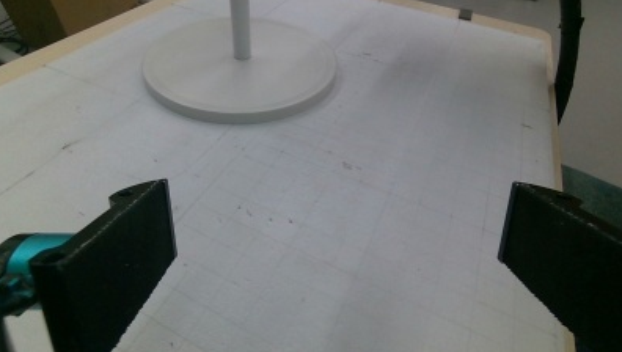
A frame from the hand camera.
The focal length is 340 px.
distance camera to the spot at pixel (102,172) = 262 mm
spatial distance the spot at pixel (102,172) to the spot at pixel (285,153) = 145 mm
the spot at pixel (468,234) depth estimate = 250 mm
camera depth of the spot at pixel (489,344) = 197 mm
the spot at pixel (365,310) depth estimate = 205 mm
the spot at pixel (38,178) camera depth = 253 mm
